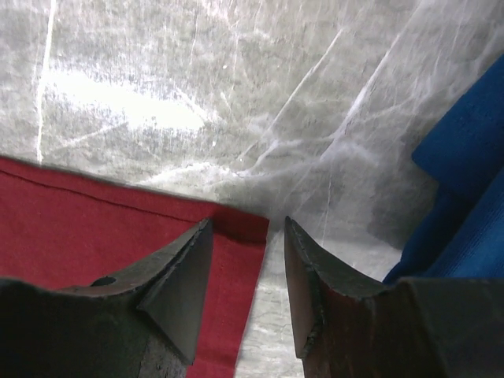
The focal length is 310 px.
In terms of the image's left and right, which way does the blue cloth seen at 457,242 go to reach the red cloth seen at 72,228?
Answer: left
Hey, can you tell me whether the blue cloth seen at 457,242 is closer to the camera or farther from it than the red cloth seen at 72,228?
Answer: closer
